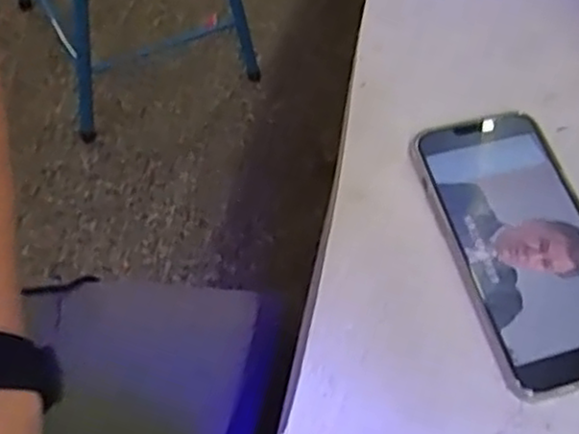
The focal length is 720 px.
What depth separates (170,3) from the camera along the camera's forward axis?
4.888 feet

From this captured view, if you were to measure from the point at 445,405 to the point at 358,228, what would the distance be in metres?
0.103

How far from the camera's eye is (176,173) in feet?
4.231

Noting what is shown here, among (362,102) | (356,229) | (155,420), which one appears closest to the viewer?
(356,229)

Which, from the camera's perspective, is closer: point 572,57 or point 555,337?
point 555,337

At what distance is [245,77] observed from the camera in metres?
1.395

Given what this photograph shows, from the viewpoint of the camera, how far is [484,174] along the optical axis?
410 millimetres

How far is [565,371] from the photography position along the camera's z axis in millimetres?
353

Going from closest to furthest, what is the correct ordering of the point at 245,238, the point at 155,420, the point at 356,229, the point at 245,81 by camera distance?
the point at 356,229 → the point at 155,420 → the point at 245,238 → the point at 245,81

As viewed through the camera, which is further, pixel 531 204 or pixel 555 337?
pixel 531 204

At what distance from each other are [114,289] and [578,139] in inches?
14.01

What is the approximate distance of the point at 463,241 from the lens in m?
0.389

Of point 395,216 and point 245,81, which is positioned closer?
point 395,216

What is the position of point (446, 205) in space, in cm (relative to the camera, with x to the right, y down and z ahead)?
(8.9, -0.6, 40.1)

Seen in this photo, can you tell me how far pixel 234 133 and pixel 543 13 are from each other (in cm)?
87.3

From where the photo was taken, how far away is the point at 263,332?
56.2 cm

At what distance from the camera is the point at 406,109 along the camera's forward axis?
1.433 ft

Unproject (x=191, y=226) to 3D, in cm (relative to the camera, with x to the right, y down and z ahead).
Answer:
(-16.1, 1.2, 123.2)

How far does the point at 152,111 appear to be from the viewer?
1.348m

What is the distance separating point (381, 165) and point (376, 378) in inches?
4.82

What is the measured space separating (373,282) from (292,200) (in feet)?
2.857

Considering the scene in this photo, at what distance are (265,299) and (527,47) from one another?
0.915 ft

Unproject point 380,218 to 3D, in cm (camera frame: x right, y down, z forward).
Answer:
(5.1, 0.0, 40.1)
